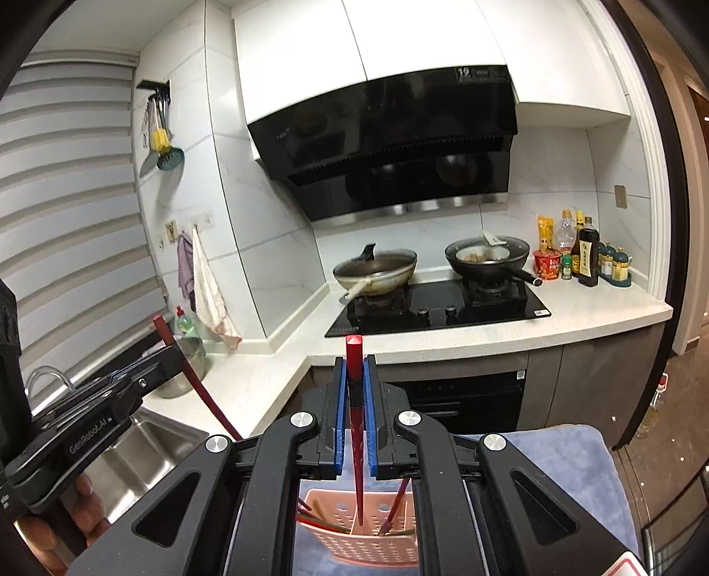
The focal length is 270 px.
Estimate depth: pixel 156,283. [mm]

I'd say 909 mm.

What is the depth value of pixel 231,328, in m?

0.869 m or so.

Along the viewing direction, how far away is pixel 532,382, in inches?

Roughly 27.5 in from the viewpoint.

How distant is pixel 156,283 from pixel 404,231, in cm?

approx 110.8 cm

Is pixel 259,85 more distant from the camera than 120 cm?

No

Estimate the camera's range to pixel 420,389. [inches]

I'd estimate 31.6 in.

